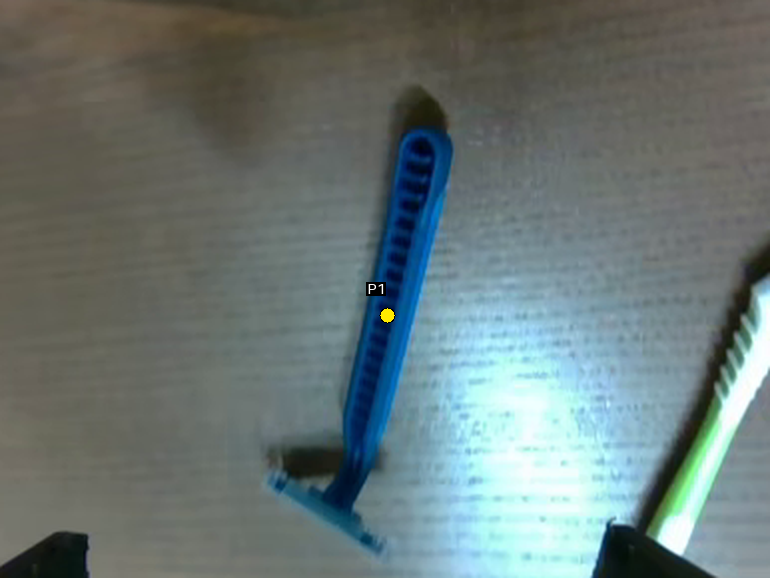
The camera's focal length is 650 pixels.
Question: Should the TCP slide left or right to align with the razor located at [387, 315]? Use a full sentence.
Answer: Aligning the TCP with the razor located at [387, 315] requires a shift to the right.

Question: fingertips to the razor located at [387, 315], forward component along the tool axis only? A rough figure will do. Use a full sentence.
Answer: Ignoring sideways offset, the razor located at [387, 315] is ahead of the fingertips along the approach axis by 8 cm.

